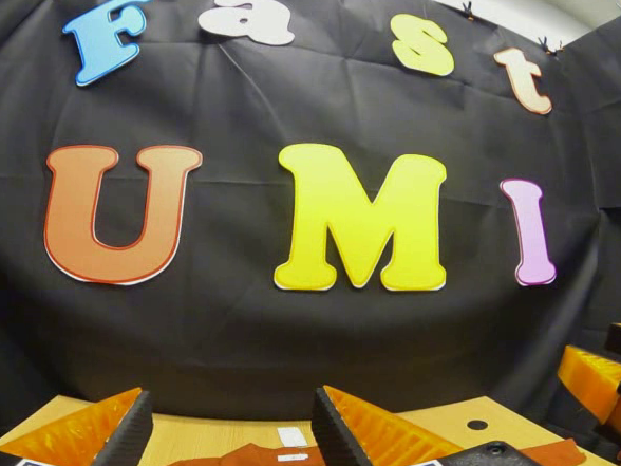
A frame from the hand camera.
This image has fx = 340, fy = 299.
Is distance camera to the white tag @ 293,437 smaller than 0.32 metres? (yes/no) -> No
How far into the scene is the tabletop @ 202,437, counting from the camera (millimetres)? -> 527 millimetres
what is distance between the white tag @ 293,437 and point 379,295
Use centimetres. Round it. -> 37 centimetres
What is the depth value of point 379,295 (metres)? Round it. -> 0.62 metres
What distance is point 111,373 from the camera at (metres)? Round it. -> 0.54 metres
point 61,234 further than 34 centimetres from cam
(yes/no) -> Yes
